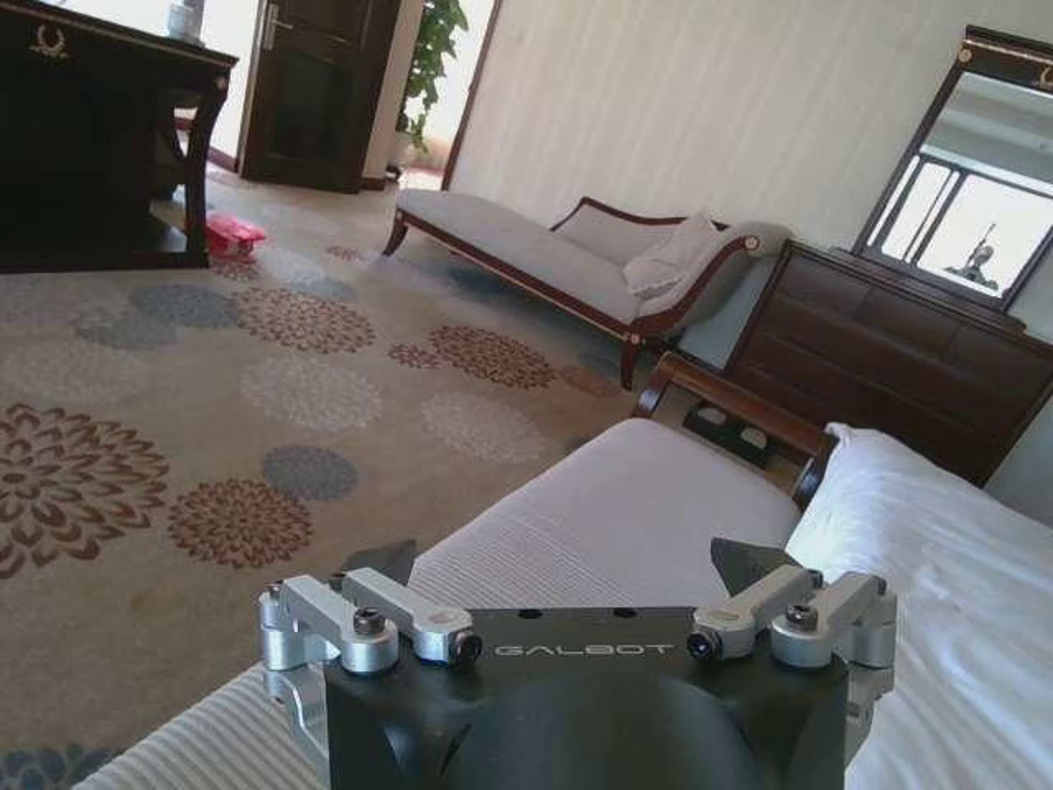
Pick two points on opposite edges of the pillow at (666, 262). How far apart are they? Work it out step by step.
True size ≈ 52.2 cm
Opposite edges: (629, 290), (715, 226)
Apparent size = sqrt((715 - 629)^2 + (290 - 226)^2) = 107 px
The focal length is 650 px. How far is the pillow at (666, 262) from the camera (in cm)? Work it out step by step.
Depth = focal length * true size / apparent size = 650 * 52.2 / 107 = 317.1 cm
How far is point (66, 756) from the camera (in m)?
0.945
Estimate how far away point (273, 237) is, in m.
3.192
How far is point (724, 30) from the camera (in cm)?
313.7
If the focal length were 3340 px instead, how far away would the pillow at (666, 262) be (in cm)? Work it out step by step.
Depth = focal length * true size / apparent size = 3340 * 52.2 / 107 = 1629.4 cm
